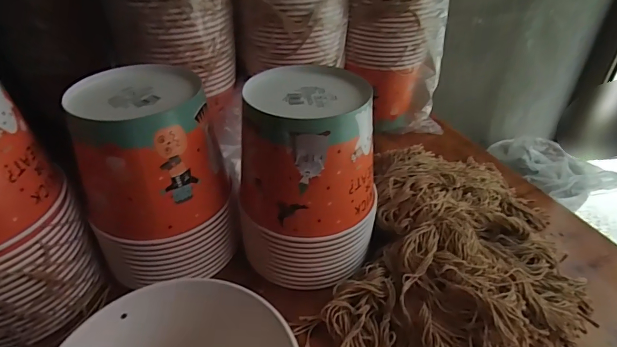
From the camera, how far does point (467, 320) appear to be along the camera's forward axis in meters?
0.375

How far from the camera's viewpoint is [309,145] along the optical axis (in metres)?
0.362

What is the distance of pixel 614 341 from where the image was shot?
415 mm

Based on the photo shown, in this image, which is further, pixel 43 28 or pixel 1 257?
pixel 43 28

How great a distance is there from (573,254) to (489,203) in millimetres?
117

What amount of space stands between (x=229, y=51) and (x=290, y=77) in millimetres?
177

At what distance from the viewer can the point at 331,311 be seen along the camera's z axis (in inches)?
16.07

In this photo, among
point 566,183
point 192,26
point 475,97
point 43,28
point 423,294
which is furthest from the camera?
point 475,97

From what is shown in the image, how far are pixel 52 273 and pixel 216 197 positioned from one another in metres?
0.172

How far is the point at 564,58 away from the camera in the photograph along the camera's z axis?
4.040 feet

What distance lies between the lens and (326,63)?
1.959ft

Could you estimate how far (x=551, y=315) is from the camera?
403 mm

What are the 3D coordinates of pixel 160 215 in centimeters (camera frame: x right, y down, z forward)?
(-14.8, 4.2, 39.6)

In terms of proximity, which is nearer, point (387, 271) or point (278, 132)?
point (278, 132)

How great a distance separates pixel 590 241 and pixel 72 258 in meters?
0.620

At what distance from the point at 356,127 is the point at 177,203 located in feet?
0.636

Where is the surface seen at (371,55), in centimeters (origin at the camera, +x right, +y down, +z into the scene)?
(10.4, -19.5, 65.3)

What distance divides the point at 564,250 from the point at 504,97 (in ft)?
2.871

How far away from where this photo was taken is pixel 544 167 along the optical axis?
1.109m

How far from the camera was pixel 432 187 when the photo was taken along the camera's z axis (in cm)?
51.0

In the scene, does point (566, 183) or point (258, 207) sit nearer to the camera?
point (258, 207)

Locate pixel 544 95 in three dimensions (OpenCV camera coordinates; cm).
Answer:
(78.8, -25.9, 132.3)

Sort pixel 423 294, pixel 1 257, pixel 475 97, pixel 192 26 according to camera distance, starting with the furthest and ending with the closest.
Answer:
pixel 475 97 > pixel 192 26 > pixel 423 294 > pixel 1 257
